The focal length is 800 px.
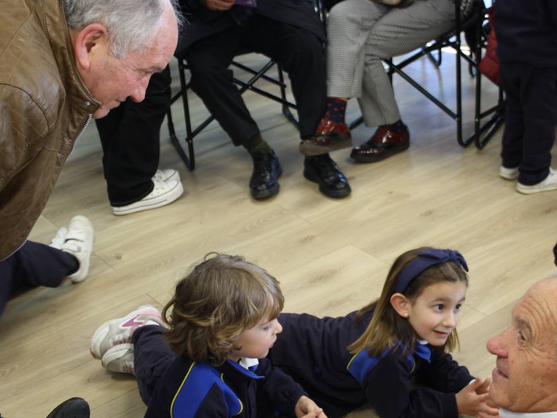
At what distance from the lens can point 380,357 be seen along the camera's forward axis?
6.45 feet

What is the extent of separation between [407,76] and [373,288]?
1.34 m

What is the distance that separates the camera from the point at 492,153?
3.58 m

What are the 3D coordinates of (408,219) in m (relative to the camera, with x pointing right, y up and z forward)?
(0.50, -0.04, 3.07)

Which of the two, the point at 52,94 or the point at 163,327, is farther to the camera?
the point at 163,327

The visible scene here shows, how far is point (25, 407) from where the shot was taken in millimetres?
2249

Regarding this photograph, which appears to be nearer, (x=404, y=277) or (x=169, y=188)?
(x=404, y=277)

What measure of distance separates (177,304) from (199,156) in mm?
2124

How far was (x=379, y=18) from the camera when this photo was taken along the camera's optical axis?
11.6ft

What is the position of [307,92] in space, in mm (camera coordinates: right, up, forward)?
(125, 491, 3420)

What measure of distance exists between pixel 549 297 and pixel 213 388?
2.53ft

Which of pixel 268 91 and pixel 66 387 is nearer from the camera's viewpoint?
pixel 66 387

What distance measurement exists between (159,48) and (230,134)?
201cm

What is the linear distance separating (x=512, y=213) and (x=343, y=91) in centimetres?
91

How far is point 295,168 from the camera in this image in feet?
11.9

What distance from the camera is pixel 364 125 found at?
156 inches

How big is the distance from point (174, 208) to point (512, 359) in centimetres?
227

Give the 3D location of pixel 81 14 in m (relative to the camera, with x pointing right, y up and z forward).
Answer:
(-0.34, 0.33, 1.40)

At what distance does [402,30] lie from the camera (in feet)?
11.4

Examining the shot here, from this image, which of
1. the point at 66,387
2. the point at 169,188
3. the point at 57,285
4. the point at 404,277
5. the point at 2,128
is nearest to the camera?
the point at 2,128

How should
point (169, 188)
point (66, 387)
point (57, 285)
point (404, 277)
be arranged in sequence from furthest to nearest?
1. point (169, 188)
2. point (57, 285)
3. point (66, 387)
4. point (404, 277)

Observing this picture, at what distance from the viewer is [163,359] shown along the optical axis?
2.13m

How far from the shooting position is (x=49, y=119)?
132 centimetres
